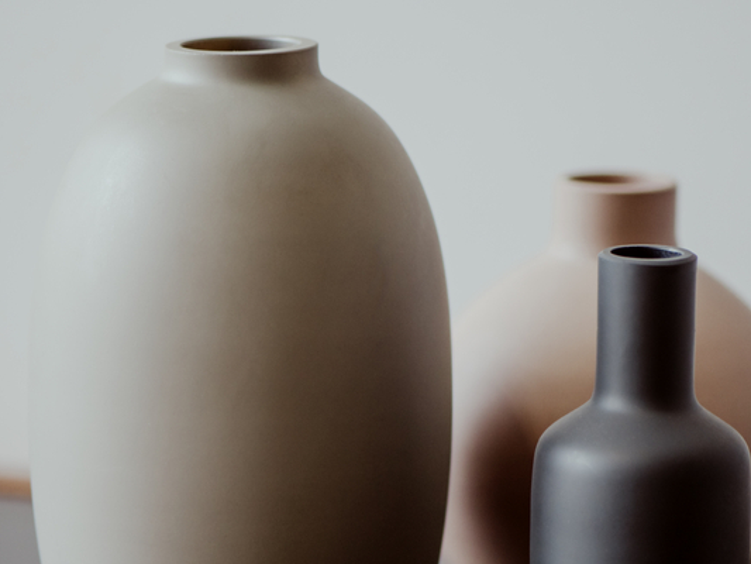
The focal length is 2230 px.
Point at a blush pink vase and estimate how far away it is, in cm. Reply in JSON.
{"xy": [557, 378], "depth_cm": 69.3}
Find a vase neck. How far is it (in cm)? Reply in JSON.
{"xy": [646, 327], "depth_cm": 63.9}
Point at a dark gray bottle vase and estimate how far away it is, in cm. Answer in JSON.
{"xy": [640, 529], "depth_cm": 63.5}
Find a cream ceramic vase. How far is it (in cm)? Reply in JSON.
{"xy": [240, 388], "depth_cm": 63.8}
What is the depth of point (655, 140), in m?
0.863
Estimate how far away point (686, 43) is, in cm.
84.7
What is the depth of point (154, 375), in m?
0.641
